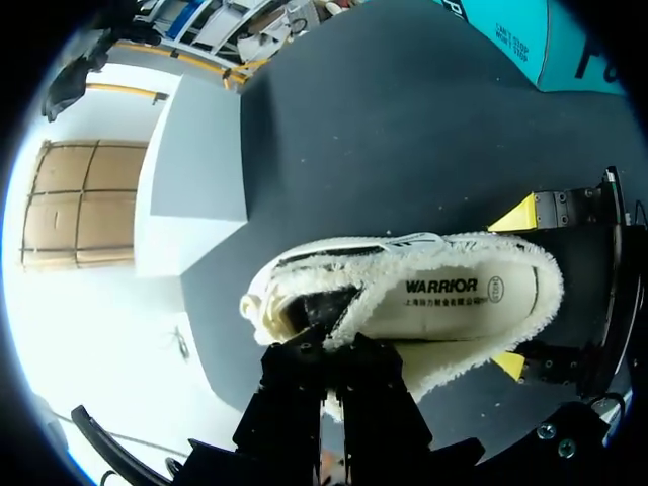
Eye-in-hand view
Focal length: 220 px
Is the white box at 191,172 more in the foreground than the spot at pixel 479,134?
(A) No
(B) Yes
-> A
How far is the spot at pixel 248,135 from where the picture was taken?
(A) 704 millimeters
(B) 457 millimeters
(C) 297 millimeters
-> C
How far does the camera sit from the spot at pixel 468,171?
(A) 80 millimeters
(B) 135 millimeters
-> B
I'd like to know which is nearer the camera: the spot at pixel 379,102 or the spot at pixel 173,245.
(A) the spot at pixel 379,102
(B) the spot at pixel 173,245
-> A
Distance of the spot at pixel 207,179 from the lens?
(A) 240 millimeters
(B) 147 millimeters
-> A
Tell me the distance from the camera to the spot at pixel 251,260.
(A) 699 millimeters
(B) 445 millimeters
(C) 283 millimeters
-> C
